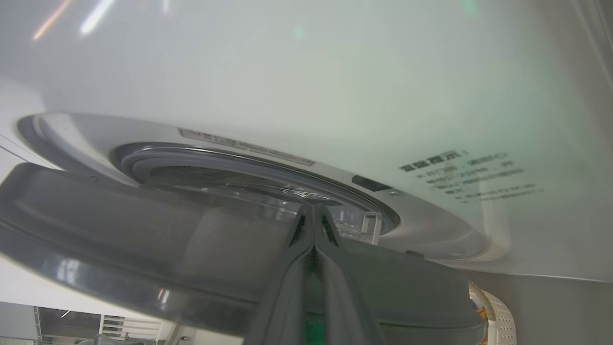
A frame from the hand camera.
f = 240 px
What's the camera's distance to pixel (531, 321)? -> About 0.367 metres
please estimate depth for pixel (530, 300) -> About 0.377 metres
Distance of pixel (516, 308) from the lens? -> About 0.389 metres
From where this photo was taken, how far away is pixel (541, 323)? -> About 0.356 metres
Let me check the distance from pixel (531, 321) to pixel (541, 323). -> About 0.014 metres
Roughly how far is pixel (516, 308) from pixel (530, 300) in the actual scene? -> About 0.029 metres
